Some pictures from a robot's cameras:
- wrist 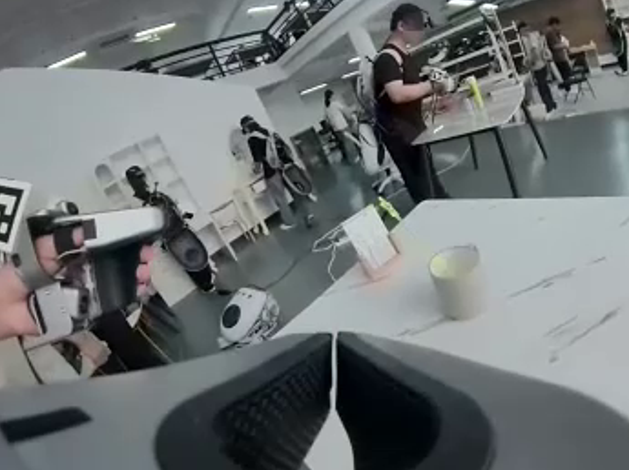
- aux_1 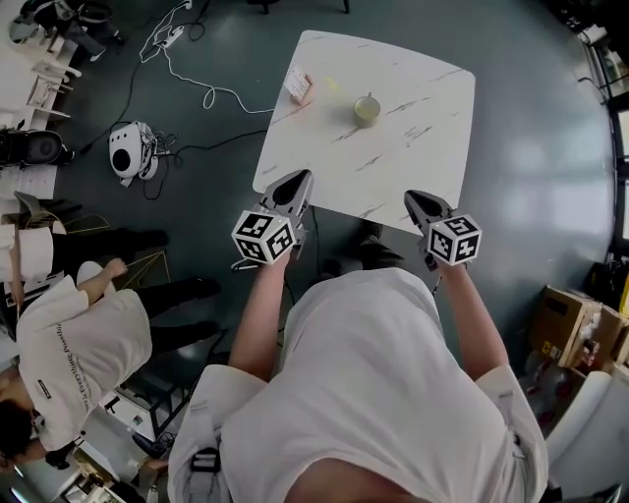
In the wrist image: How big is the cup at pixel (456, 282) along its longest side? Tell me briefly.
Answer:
At full length, the cup at pixel (456, 282) measures close to 11.9 cm.
